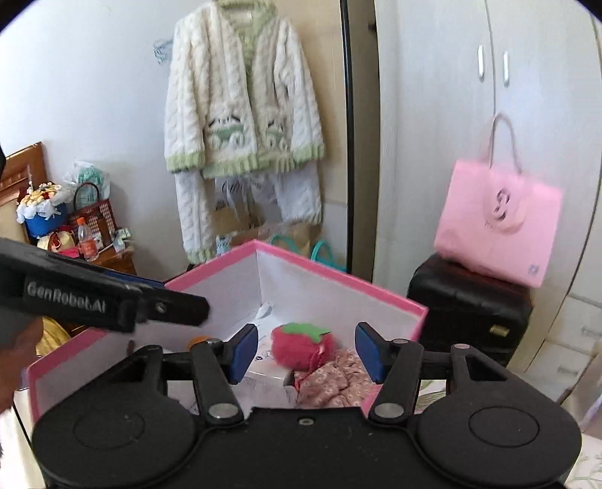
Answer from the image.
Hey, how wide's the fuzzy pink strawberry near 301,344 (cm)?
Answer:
Roughly 6.1 cm.
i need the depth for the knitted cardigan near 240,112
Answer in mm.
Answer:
It's roughly 743 mm from the lens.
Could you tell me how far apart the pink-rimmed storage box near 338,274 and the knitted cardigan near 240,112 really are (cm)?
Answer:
I'd say 72.3 cm.
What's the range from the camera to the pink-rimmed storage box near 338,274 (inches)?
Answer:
Around 9.7 in.
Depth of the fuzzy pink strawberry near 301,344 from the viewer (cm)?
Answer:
Its depth is about 24.4 cm.
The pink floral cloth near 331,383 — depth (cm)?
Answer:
It's 21.3 cm away.
